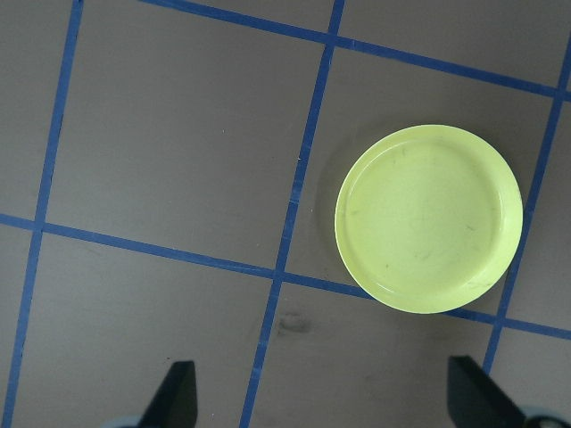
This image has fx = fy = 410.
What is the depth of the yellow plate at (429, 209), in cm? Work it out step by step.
Actual size ≈ 18.5 cm
Edges: (428, 125), (428, 312)
Apparent size = 312 − 125 = 187 px
Distance = focal length × actual size ÷ apparent size = 410 × 18.5 ÷ 187 = 40.6 cm
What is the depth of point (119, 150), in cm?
40.2
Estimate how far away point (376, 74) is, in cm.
40.2
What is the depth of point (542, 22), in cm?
40.1
